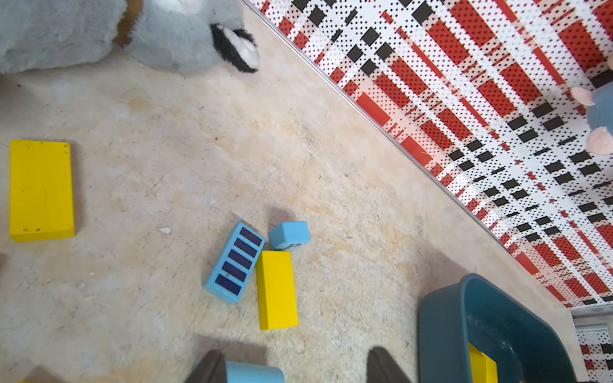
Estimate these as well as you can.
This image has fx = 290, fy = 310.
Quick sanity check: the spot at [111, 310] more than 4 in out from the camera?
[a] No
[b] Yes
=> b
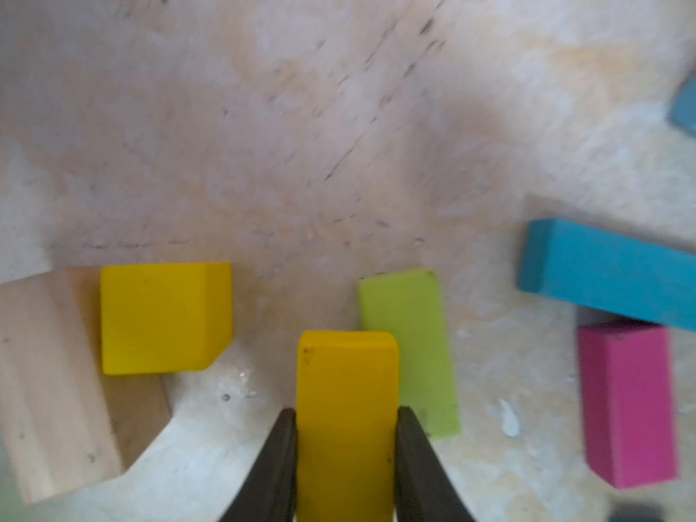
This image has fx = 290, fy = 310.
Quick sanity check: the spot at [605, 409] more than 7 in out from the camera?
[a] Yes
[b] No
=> b
